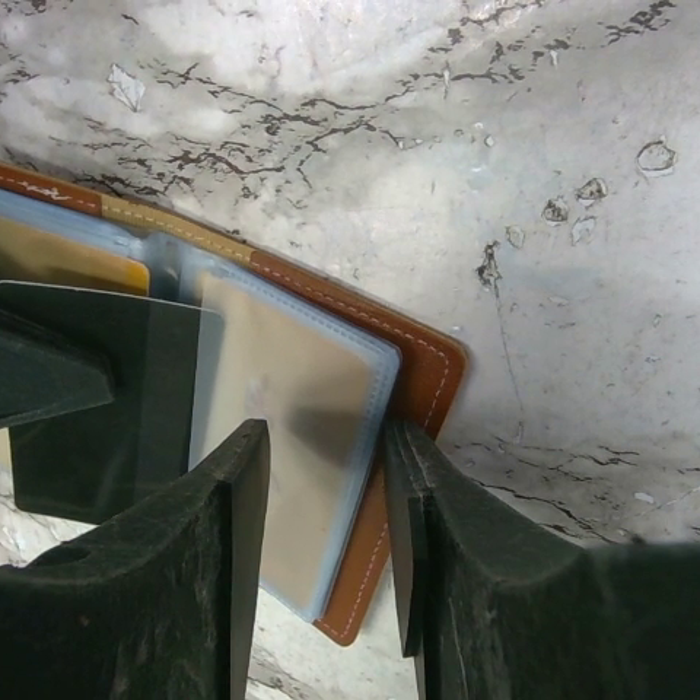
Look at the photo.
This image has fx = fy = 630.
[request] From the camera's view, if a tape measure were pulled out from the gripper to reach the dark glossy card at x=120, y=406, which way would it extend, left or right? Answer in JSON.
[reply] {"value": "left"}
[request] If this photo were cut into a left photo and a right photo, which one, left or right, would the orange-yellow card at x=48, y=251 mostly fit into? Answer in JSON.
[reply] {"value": "left"}
